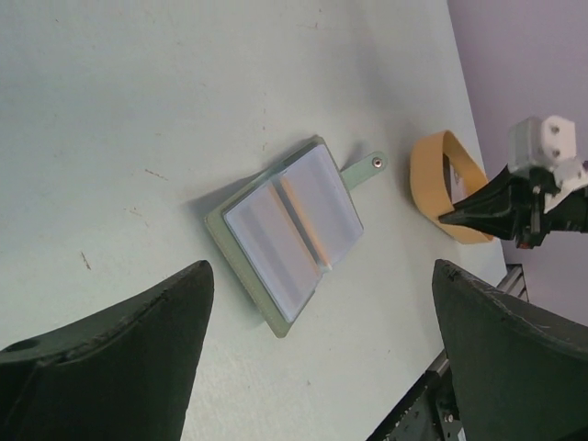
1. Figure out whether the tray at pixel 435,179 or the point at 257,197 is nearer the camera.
the point at 257,197
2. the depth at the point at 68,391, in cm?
6.9 cm
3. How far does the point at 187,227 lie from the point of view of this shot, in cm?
27.1 cm
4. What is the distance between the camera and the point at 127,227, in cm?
24.4 cm
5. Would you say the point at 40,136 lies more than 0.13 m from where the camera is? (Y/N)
Y
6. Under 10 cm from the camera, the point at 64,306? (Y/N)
N
